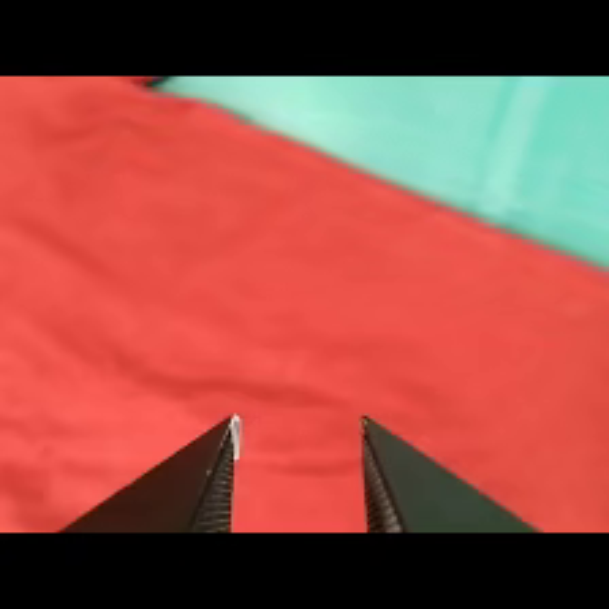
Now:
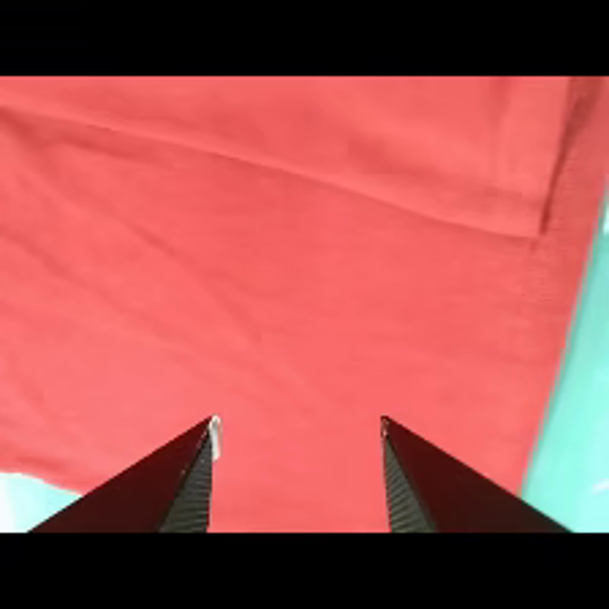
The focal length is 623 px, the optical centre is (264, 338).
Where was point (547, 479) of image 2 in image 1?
out of view
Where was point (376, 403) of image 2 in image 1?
out of view
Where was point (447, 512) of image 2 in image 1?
on the gripper
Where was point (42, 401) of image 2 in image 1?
out of view
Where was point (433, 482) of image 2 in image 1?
on the gripper
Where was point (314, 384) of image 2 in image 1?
out of view
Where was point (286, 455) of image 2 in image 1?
out of view
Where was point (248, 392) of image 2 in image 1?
out of view
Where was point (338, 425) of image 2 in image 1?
out of view
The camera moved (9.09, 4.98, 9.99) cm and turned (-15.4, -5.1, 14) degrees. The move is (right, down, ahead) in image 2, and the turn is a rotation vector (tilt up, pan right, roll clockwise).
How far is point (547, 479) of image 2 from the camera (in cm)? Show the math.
Same point in image 1: out of view, so can't triangulate
Depth ~ 29.7 cm
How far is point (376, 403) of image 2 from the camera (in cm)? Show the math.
Same point in image 1: out of view, so can't triangulate
Depth ~ 30.9 cm
